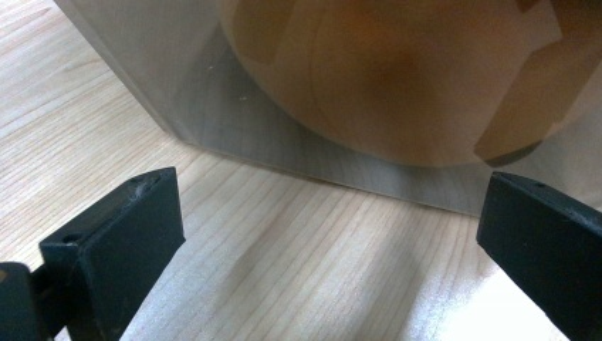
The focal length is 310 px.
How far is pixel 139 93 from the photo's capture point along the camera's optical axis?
0.403 ft

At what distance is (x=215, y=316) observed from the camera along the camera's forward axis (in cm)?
11.3

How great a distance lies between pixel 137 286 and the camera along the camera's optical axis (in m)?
0.071

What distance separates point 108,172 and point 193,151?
3.9 cm

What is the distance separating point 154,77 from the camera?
11.1cm

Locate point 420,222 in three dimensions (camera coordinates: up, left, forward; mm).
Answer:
(-22, -51, 132)

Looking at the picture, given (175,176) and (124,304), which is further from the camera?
(175,176)

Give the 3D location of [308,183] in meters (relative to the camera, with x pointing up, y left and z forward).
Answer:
(-0.006, -0.003, 0.140)

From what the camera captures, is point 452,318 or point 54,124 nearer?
point 452,318

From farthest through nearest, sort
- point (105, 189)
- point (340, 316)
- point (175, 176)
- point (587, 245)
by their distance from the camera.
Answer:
1. point (105, 189)
2. point (340, 316)
3. point (175, 176)
4. point (587, 245)

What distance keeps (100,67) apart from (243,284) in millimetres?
147

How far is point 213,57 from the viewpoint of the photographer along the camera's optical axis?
9.3 centimetres

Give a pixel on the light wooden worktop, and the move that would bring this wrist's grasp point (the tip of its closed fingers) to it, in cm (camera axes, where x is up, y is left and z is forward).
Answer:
(284, 262), offset (-2.9, 1.6, 0.9)

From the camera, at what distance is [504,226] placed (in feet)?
0.263

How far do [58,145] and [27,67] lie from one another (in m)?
0.063

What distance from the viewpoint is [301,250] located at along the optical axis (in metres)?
0.125

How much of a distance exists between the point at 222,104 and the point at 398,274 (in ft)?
0.308

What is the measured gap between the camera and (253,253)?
0.124 m
